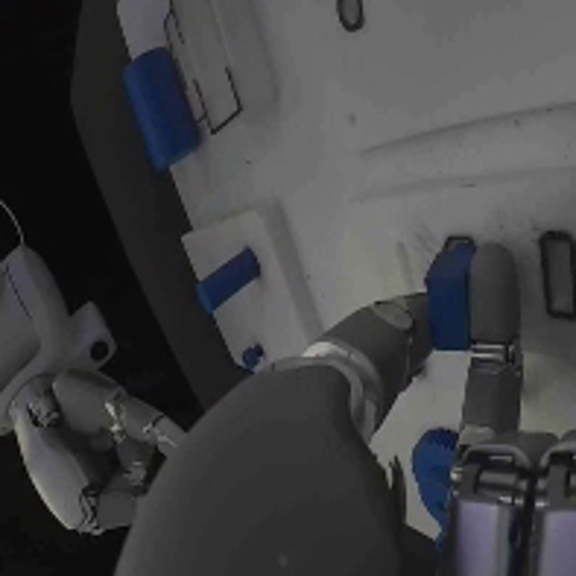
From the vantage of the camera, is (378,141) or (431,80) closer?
(431,80)

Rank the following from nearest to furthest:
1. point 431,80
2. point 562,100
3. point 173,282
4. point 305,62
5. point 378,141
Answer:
point 562,100 < point 431,80 < point 378,141 < point 305,62 < point 173,282

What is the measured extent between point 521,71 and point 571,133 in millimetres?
20

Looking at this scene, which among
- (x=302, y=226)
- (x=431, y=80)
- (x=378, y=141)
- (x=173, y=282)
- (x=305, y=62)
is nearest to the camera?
(x=431, y=80)

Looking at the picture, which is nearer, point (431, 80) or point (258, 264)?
point (431, 80)

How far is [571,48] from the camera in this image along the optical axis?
78mm

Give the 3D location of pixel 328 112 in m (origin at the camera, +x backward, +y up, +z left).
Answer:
(-0.174, 0.062, -0.015)

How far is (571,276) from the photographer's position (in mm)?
98

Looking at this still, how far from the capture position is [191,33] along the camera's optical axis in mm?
208

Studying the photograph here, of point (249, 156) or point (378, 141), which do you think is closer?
point (378, 141)

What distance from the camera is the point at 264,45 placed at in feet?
0.628

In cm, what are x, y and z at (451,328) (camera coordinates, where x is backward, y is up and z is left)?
(-11.9, -1.0, -5.1)

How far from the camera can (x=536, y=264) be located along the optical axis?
0.108 metres

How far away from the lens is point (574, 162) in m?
0.094

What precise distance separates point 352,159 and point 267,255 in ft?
0.274

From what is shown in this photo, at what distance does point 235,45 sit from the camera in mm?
186

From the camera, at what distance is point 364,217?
16.7 cm

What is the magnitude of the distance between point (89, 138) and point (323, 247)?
1.638 ft

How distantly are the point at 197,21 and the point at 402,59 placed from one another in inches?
4.82

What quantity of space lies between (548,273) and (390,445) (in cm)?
16.8

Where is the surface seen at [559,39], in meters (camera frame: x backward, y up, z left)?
(-0.080, 0.055, -0.062)

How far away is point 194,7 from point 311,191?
0.098 m

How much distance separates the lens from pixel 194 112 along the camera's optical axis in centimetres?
24.4
